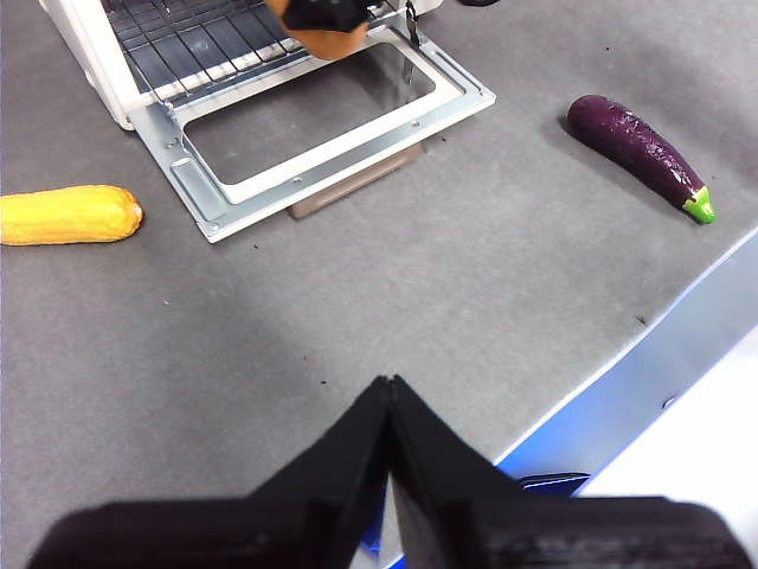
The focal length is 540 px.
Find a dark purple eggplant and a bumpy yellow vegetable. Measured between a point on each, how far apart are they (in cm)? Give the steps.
Dark purple eggplant: pixel (640, 147), depth ≈ 50.3 cm
Bumpy yellow vegetable: pixel (70, 213), depth ≈ 41.9 cm
Difference in the image plane ≈ 48.6 cm
Depth difference = 50.3 - 41.9 = 8.4 cm
Distance = √(difference in the image plane² + depth difference²) = √(48.6² + 8.4²) = 49.3 cm
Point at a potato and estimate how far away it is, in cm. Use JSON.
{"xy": [334, 44], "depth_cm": 40.8}
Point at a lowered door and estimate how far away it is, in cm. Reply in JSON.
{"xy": [333, 125], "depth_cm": 53.1}
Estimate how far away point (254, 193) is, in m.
0.43
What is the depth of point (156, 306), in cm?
42.9
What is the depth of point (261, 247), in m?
0.46
